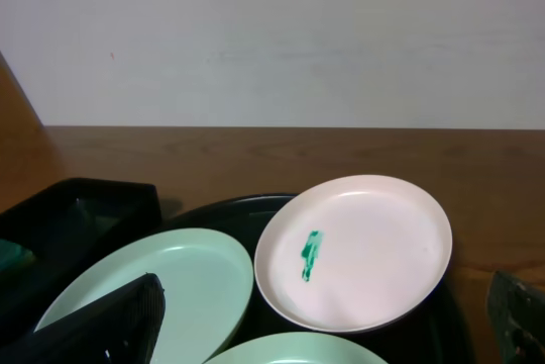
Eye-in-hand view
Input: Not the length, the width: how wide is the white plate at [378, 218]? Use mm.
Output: 177 millimetres.
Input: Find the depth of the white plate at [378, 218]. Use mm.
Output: 337 millimetres.
